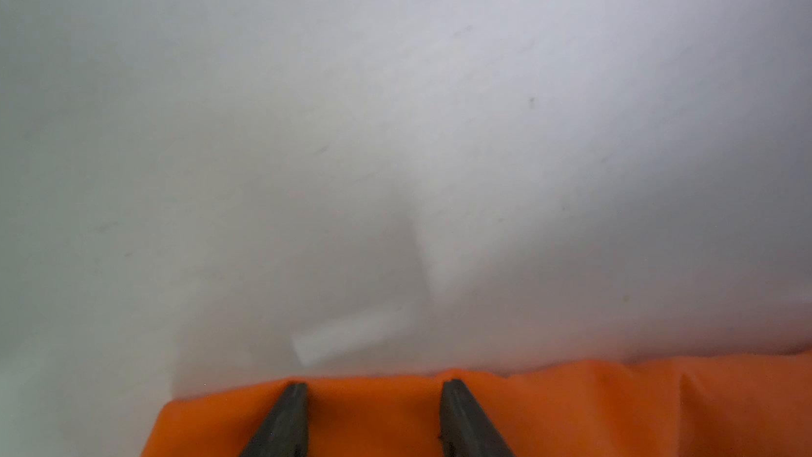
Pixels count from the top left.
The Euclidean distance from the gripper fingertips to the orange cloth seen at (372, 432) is 1cm.
